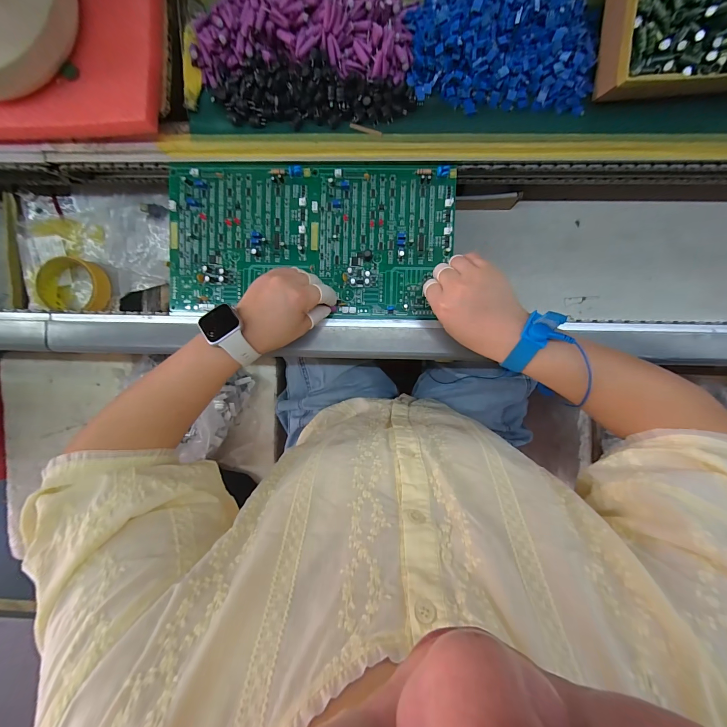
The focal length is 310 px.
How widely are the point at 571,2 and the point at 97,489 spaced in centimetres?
67.9

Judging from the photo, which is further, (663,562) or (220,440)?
(220,440)

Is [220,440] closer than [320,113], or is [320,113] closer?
[320,113]

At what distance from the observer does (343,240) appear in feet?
1.292

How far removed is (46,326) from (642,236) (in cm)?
82.3

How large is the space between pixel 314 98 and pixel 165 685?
512 millimetres

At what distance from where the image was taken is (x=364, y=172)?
0.388 meters

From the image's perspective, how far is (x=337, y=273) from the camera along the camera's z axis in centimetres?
39.6

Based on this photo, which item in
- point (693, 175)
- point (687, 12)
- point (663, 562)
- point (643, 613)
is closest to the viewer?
point (643, 613)

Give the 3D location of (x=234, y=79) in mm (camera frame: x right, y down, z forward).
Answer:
(-152, -334, 370)

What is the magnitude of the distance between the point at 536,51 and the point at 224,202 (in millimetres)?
399

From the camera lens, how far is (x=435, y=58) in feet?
1.162

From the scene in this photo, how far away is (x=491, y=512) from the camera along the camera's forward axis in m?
0.243

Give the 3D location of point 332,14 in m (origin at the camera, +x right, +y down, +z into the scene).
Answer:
(-0.033, -0.374, 0.338)

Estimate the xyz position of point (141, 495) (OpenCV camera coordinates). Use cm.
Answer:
(-18.0, 10.7, 25.5)

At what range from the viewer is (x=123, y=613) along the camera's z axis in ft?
0.635

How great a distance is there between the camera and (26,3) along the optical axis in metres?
0.329

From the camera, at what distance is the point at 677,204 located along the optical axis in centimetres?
43.9

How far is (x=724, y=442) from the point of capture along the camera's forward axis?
0.838 feet

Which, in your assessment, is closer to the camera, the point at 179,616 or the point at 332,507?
the point at 179,616

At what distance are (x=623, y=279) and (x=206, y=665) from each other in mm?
645

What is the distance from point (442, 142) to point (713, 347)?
15.59 inches

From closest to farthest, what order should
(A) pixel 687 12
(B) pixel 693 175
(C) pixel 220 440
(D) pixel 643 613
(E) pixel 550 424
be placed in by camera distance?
(D) pixel 643 613, (A) pixel 687 12, (B) pixel 693 175, (C) pixel 220 440, (E) pixel 550 424
